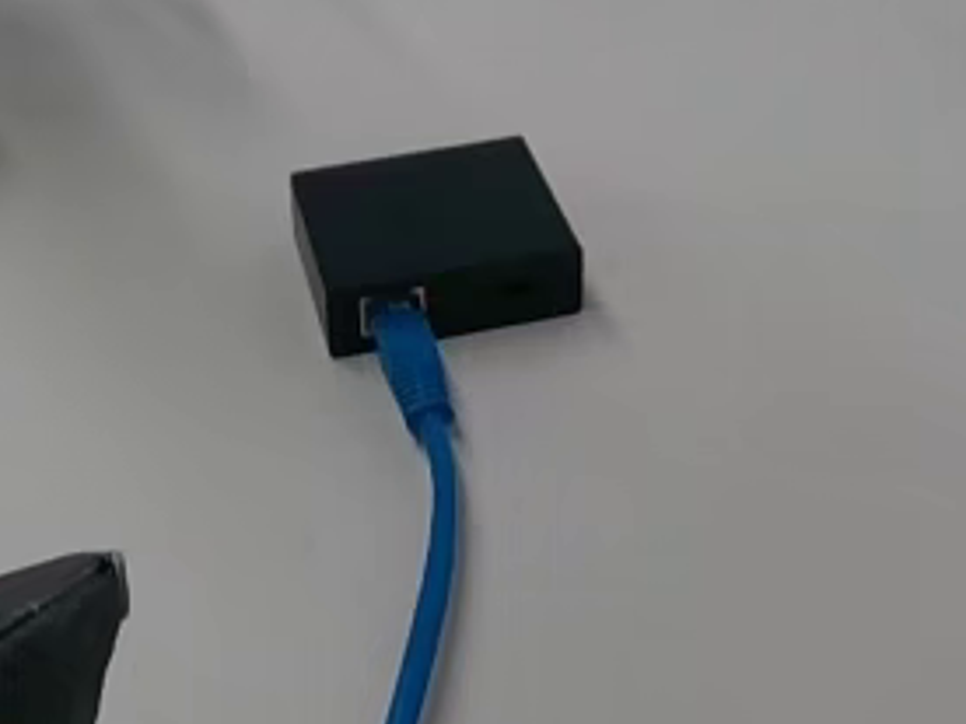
- grip width for the small black box (centimeters): 5.5
- measured depth of the small black box (centimeters): 28.9
